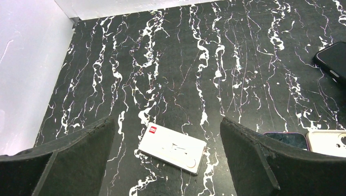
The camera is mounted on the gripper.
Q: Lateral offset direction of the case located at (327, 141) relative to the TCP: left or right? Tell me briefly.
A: Hmm, right.
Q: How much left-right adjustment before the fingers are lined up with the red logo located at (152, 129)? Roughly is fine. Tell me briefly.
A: Around 0.03 metres left.
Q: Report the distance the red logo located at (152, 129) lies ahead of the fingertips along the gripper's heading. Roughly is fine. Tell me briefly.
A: The red logo located at (152, 129) is 0.08 metres ahead.
